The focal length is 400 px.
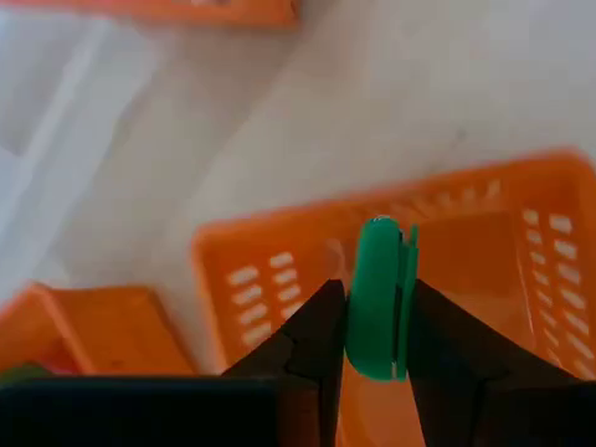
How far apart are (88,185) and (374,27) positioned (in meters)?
0.161

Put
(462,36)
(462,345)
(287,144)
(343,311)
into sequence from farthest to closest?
(287,144) > (462,36) > (343,311) > (462,345)

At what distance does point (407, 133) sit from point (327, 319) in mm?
101

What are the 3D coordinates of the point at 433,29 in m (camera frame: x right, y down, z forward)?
(0.051, -0.073, 0.146)

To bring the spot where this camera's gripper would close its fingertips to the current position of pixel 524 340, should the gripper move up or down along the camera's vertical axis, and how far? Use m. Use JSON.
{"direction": "down", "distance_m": 0.025}

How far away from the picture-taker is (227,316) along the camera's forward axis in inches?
5.20

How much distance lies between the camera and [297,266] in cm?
16.9

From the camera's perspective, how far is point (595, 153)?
131mm

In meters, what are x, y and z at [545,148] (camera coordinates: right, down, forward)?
(0.089, -0.027, 0.137)

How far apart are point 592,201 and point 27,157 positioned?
0.260 m

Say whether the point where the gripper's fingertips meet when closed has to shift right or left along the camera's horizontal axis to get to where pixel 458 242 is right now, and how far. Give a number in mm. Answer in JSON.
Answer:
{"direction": "right", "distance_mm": 43}

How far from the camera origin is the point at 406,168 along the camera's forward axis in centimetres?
15.6

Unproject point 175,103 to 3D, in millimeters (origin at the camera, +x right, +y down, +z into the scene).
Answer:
(-56, -55, 191)

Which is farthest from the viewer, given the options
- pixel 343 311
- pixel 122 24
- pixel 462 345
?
pixel 122 24

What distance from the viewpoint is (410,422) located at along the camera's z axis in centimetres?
16.8

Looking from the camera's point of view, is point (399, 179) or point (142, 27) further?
point (142, 27)

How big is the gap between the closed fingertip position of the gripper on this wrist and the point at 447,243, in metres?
0.061

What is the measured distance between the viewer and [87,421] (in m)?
0.037

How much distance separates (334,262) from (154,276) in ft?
0.319

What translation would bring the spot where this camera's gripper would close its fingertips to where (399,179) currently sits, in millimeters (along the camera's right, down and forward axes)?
(21, -38, 50)

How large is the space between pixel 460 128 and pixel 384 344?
96mm

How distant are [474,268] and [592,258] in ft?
0.193

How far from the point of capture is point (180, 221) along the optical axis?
0.656ft

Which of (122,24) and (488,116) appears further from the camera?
(122,24)

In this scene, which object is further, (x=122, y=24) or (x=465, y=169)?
(x=122, y=24)

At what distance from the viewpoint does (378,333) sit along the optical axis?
0.291ft

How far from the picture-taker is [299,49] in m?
0.166
